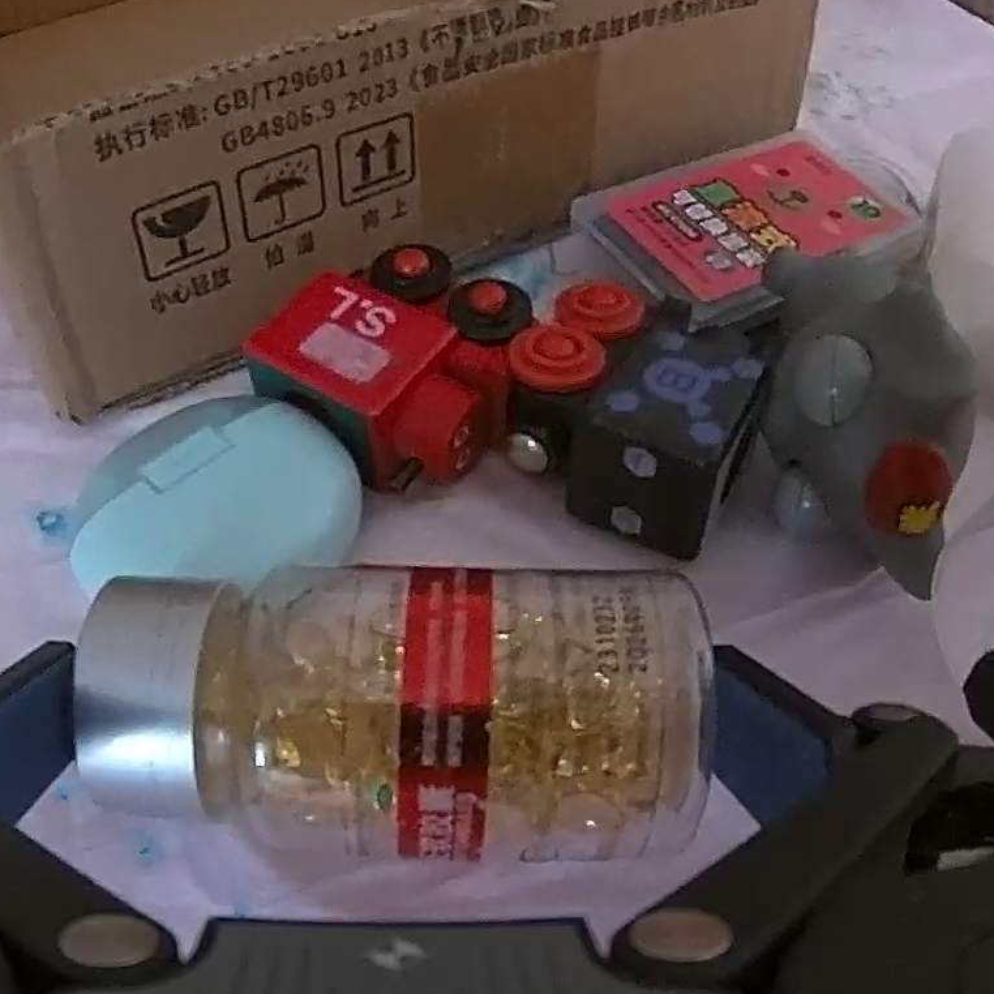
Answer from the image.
1. For someone facing the camera, would it be right to tell them the black cube at [667, 446] is on their left compared to the red toy train?
yes
2. If a push sent the red toy train sliding away from the black cube at [667, 446], which direction would it head from the camera's viewpoint, right or left?
left
